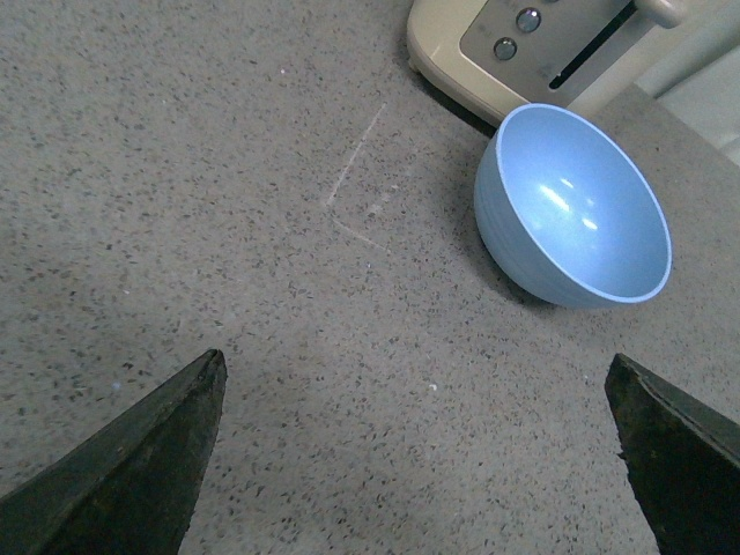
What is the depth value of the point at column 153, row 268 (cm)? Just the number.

20.1

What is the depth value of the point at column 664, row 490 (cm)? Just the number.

8.3

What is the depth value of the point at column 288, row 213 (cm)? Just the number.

24.3

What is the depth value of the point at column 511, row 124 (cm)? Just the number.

27.5

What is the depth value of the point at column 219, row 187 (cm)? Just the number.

23.1

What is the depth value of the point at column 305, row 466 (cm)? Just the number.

19.3

